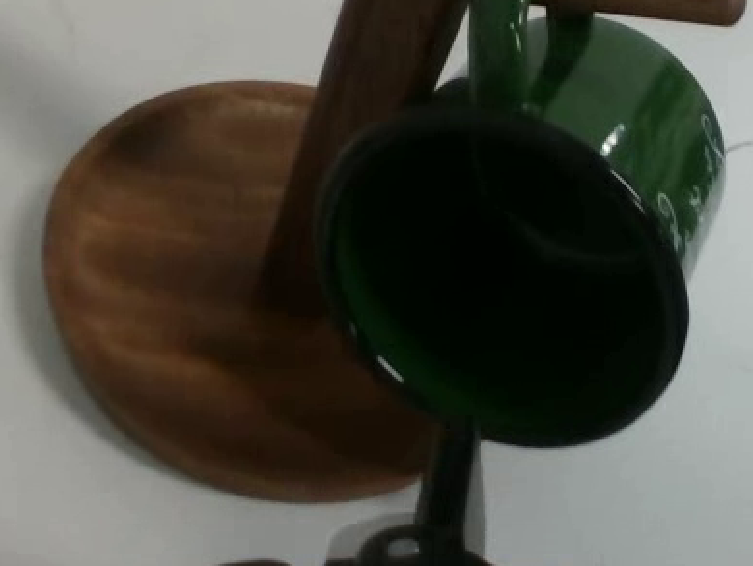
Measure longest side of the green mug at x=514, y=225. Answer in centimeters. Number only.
10.8
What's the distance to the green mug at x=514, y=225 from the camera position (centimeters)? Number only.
32.7
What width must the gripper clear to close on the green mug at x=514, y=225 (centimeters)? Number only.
7.4
